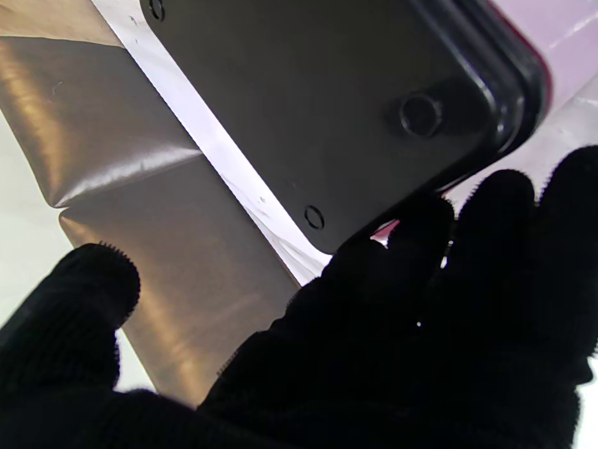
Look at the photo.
Question: Compare the depth of the point at (209, 355) and the point at (65, 365); which is closer to the camera? Reply in plain English.
Answer: Of the point at (209, 355) and the point at (65, 365), the shallower in depth is the point at (65, 365).

Question: In this picture, how far from the camera is the point at (278, 337) in mm? Reply in plain English.
Answer: The depth of the point at (278, 337) is 118 mm.

Question: For this photo, is the point at (493, 386) or the point at (95, 38) closer to the camera? Reply in plain English.
Answer: Of the point at (493, 386) and the point at (95, 38), the lower depth value goes to the point at (493, 386).

Question: Tell me the distance between the camera and the point at (30, 115). In mm, please. Reply in plain English.
Answer: The distance from the camera to the point at (30, 115) comes out to 412 mm.

